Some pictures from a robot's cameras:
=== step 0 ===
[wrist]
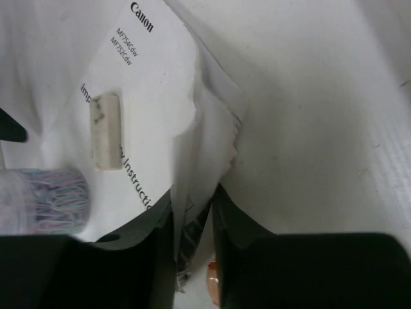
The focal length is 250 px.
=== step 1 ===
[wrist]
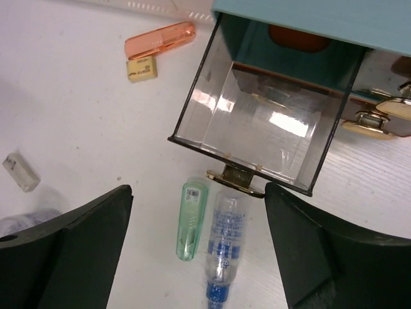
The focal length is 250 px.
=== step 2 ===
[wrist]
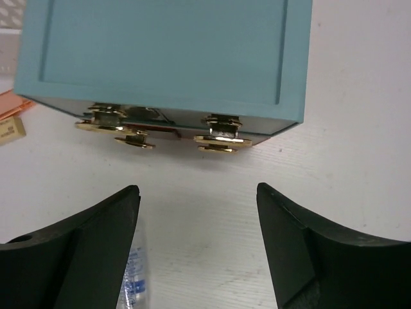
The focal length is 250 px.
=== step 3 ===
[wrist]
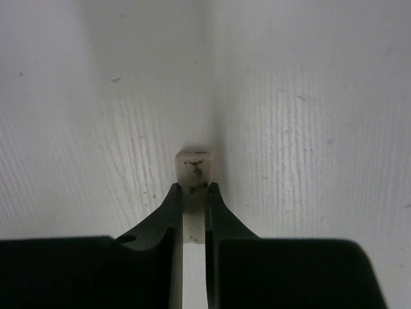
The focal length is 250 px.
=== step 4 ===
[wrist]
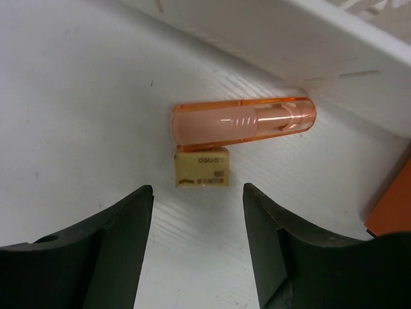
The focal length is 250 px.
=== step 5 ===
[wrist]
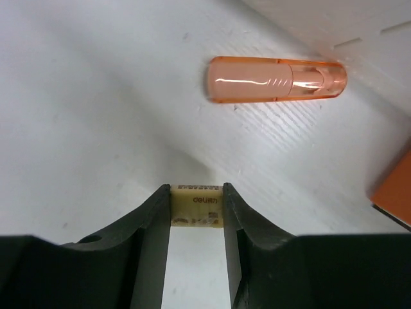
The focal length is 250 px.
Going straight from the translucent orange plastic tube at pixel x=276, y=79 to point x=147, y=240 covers 10.8 centimeters.
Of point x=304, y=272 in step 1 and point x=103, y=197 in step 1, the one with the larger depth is point x=103, y=197 in step 1.
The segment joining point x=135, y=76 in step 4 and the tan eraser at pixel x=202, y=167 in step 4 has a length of 6.5 centimeters.
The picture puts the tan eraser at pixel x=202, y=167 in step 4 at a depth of 15.0 centimeters.
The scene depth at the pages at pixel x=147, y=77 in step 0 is 17.9 centimeters.
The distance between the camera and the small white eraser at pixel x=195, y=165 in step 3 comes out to 13.8 centimeters.
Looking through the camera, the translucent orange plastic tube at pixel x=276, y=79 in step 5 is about 14.2 centimeters away.
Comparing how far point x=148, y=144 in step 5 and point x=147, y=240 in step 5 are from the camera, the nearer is point x=147, y=240 in step 5.
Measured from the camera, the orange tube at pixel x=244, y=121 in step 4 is 14.3 centimeters away.
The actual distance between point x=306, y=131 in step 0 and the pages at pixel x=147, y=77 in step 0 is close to 11.4 centimeters.
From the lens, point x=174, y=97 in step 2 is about 14.1 centimeters away.
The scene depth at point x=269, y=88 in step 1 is 21.2 centimeters.
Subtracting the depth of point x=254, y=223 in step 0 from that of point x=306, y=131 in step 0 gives 4.2 centimeters.
